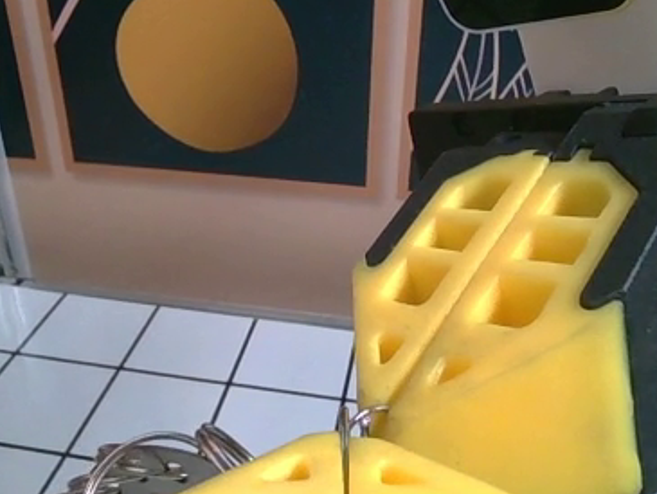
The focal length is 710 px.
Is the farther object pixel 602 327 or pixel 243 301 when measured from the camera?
pixel 243 301

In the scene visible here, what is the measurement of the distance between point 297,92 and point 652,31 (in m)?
0.54

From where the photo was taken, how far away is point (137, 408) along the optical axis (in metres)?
0.60

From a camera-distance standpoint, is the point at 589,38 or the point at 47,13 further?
the point at 47,13

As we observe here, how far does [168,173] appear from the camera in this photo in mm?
735

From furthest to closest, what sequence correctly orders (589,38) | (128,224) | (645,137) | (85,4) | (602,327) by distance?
1. (128,224)
2. (85,4)
3. (589,38)
4. (645,137)
5. (602,327)

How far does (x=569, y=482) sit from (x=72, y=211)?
29.35 inches

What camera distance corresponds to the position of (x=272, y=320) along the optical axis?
0.70 meters

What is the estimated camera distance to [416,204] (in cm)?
14.1

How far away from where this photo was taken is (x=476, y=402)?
0.332 ft

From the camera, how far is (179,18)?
64.9 centimetres

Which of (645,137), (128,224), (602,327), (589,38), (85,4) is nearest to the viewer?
(602,327)

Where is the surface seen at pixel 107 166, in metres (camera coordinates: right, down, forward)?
(-0.232, -0.084, 0.743)

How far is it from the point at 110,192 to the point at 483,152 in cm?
66.6

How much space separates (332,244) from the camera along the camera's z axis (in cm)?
74.4

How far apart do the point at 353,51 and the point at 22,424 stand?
42.2cm

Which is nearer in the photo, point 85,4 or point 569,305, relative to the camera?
point 569,305

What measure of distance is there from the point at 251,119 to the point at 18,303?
0.30 meters

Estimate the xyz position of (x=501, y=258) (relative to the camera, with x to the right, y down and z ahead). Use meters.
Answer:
(0.029, 0.002, 0.118)

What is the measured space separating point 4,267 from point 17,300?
0.11 meters

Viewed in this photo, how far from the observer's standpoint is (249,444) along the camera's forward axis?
56.6 cm

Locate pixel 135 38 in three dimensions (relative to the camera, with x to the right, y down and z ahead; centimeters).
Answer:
(-18.2, -19.7, 66.5)

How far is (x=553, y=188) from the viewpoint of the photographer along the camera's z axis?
0.412ft
